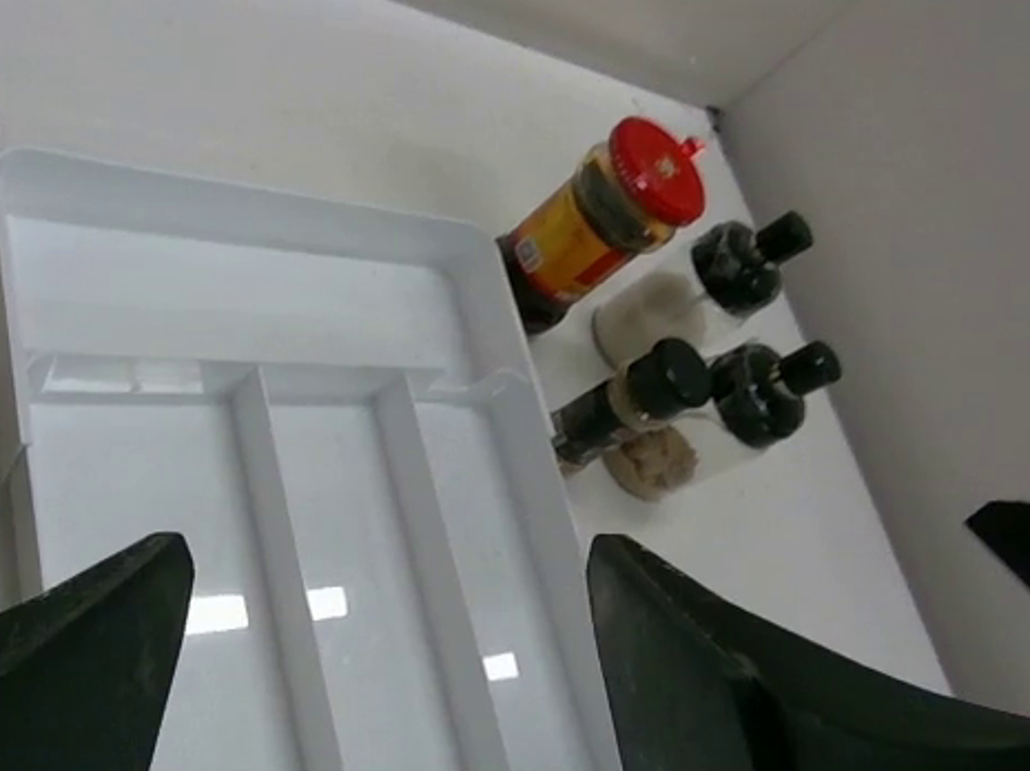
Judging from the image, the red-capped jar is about 12.4 centimetres long.
